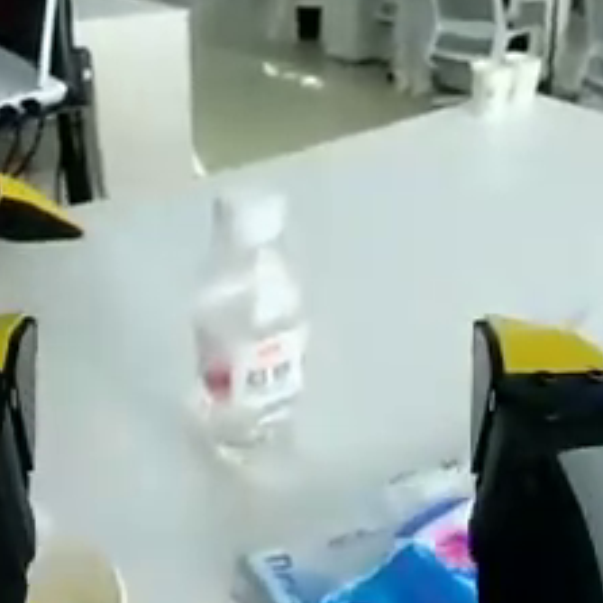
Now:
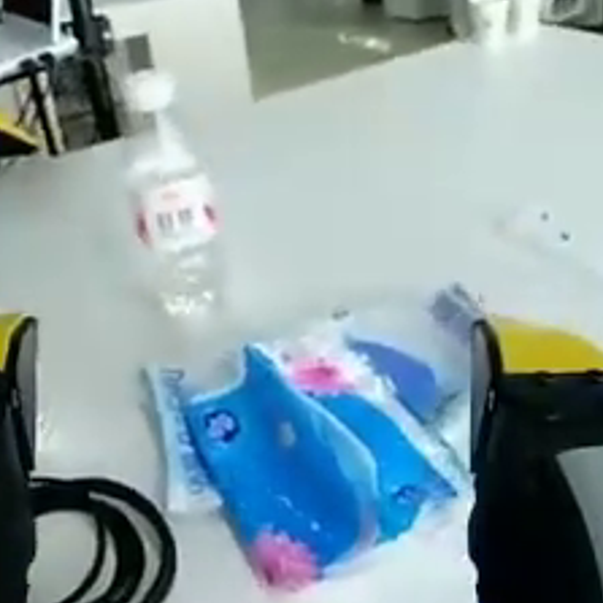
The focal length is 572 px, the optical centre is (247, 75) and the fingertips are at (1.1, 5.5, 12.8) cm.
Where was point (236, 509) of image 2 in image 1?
out of view
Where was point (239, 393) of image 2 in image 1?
[375, 582]
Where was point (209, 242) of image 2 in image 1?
[295, 393]
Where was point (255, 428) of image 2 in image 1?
out of view
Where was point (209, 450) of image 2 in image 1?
out of view
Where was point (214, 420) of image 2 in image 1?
out of view
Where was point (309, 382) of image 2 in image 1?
[452, 556]
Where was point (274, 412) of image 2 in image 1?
[428, 601]
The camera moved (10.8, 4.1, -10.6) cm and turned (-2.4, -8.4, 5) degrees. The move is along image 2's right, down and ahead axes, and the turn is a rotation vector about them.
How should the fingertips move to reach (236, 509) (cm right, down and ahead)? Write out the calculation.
In image 1: out of view, so can't triangulate
Estimated depth: about 21.6 cm
Right of the camera: about -0.5 cm
Down from the camera: about 20.8 cm
Offset = (right, down, depth) - fingertips = (-0.5, 20.8, 21.6) - (1.1, 5.5, 12.8) = (-1.6, 15.3, 8.8) cm
Would the fingertips close on that exact spot? no
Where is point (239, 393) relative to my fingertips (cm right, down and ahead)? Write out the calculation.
In image 1: (375, 582)
Lens distortion: too large to triangulate
Estimated depth: about 28.0 cm
Right of the camera: about -0.4 cm
Down from the camera: about 17.5 cm
Offset = (right, down, depth) - fingertips = (-0.4, 17.5, 28.0) - (1.1, 5.5, 12.8) = (-1.5, 12.0, 15.2) cm
Would the fingertips close on that exact spot? no
